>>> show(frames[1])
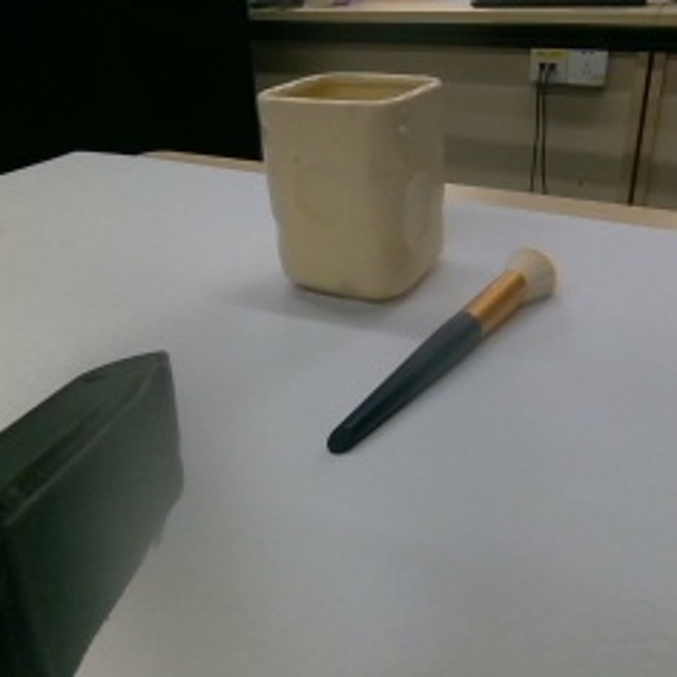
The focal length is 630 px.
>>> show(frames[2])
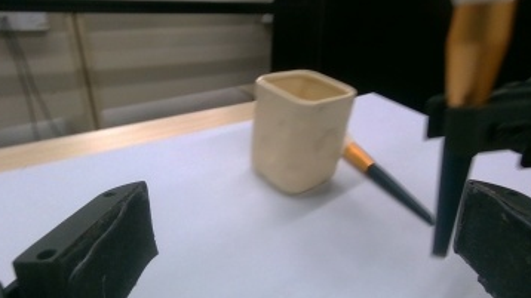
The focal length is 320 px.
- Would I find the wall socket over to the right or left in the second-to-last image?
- right
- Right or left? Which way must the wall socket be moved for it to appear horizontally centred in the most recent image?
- right
